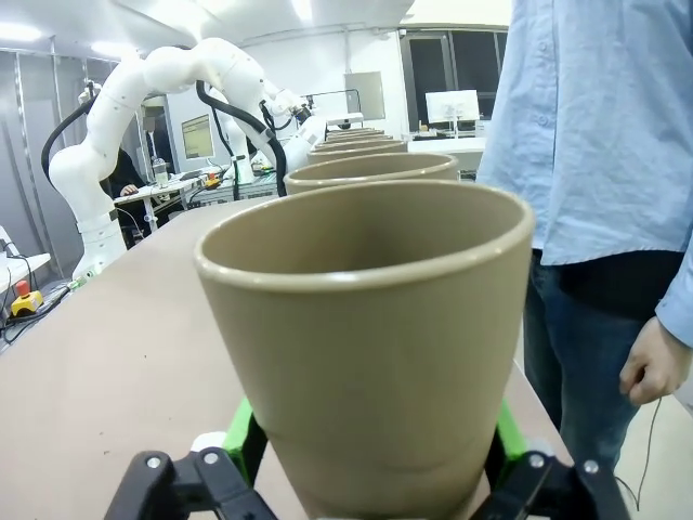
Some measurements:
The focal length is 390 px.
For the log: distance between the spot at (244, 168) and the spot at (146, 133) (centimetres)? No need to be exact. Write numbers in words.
two hundred forty-six centimetres
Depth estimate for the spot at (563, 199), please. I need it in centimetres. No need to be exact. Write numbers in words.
thirty-six centimetres
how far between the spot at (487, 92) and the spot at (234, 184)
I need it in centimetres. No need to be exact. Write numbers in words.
four hundred seventy-one centimetres
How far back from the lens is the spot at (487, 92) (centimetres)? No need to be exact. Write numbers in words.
five hundred thirty-four centimetres
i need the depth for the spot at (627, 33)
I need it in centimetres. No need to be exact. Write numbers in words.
twenty-six centimetres
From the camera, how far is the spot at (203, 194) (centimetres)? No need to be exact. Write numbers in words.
two hundred thirty-six centimetres
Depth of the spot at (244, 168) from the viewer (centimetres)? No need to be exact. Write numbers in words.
two hundred forty-three centimetres
